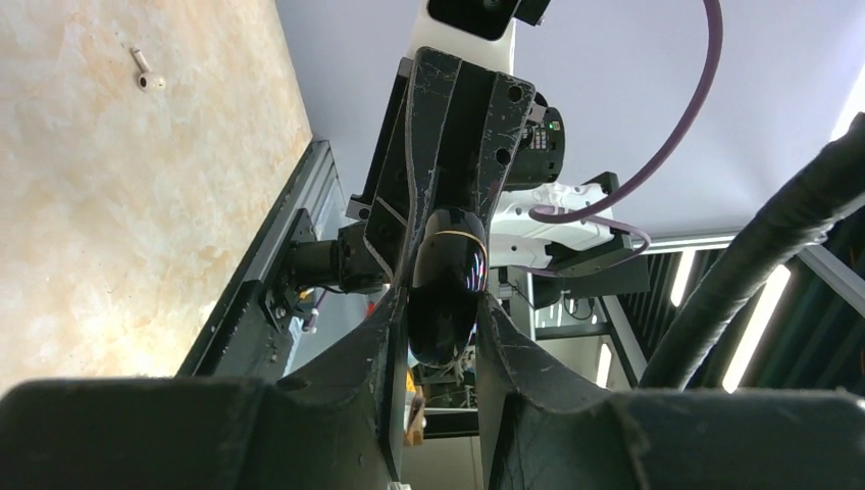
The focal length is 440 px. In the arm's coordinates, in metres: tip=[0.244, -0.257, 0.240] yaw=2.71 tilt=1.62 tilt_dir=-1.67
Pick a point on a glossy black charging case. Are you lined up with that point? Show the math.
Glossy black charging case: at (447, 267)
Where the gripper would land if lowered straight down: left of the picture
Error right in the picture: about -0.019 m (measured parallel to the ground, though from here the point appears right of the landing spot)
Error up in the picture: about -0.007 m
Picture right, in the arm's axes = (cos(yaw), sin(yaw)) = (cos(2.71), sin(2.71)) = (-0.908, 0.418)
Picture up, in the arm's axes = (-sin(yaw), cos(yaw)) = (-0.418, -0.908)
Move = error right * picture right + error up * picture up = -0.019 * (-0.908, 0.418) + (-0.007) * (-0.418, -0.908) = (0.020, -0.002) m
Target = tip + move = (0.244, -0.257) + (0.020, -0.002) = (0.264, -0.259) m
Length of the move = sqrt(0.020^2 + (-0.002)^2) = 0.02010 m
Lined up (within 0.02 m)? 0.02010 >= 0.02, so no
